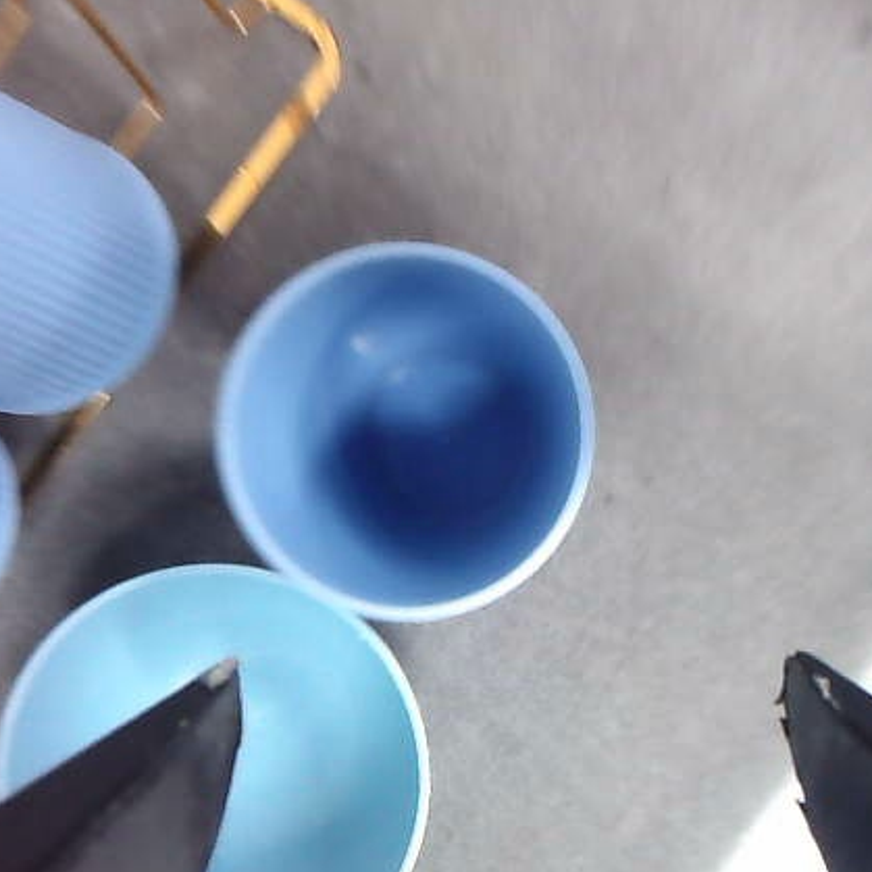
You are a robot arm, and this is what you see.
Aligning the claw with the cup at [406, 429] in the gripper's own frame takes 3.8 cm to the left and 3.1 cm down.
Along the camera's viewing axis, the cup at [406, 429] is 31.9 cm out.
